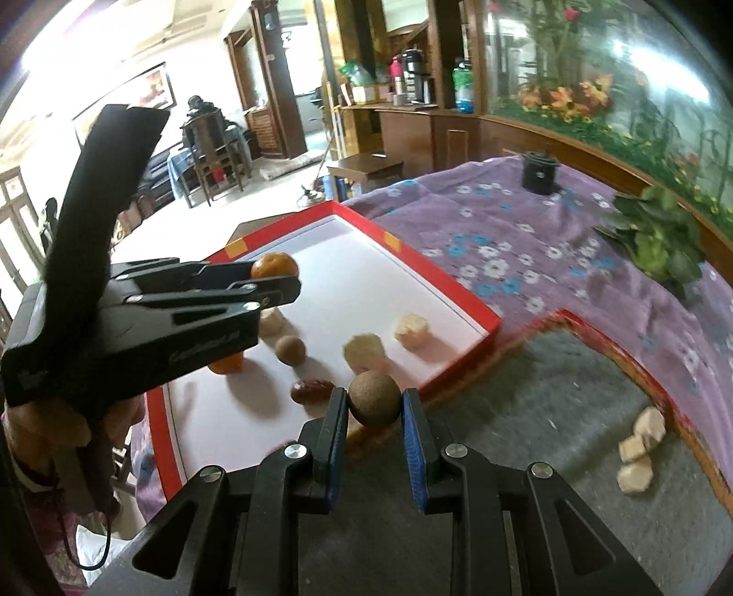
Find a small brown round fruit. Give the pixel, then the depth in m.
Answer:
(374, 398), 0.111 m

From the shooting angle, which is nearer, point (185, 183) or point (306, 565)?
point (306, 565)

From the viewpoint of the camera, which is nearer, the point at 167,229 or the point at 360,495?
the point at 360,495

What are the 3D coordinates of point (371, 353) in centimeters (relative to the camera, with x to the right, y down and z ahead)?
(0.1, 1.7, 17.9)

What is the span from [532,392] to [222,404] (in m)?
0.228

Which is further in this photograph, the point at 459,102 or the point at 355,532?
the point at 459,102

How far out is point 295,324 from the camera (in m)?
0.235

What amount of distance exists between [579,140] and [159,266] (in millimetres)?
1391

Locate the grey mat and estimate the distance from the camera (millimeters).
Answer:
(527, 436), 151 millimeters

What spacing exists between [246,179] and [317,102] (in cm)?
193.3

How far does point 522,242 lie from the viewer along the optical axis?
0.285m

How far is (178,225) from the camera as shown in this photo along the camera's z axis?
7.752 ft

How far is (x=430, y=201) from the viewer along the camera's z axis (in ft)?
1.187

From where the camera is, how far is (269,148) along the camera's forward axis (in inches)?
127.84

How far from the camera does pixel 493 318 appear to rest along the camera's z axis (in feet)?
0.625

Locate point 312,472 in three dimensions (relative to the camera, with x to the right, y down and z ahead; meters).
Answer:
(-0.016, 0.041, 0.071)

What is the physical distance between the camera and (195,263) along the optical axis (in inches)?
6.10

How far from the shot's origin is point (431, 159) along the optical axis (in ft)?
4.222

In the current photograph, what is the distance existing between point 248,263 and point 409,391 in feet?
0.457
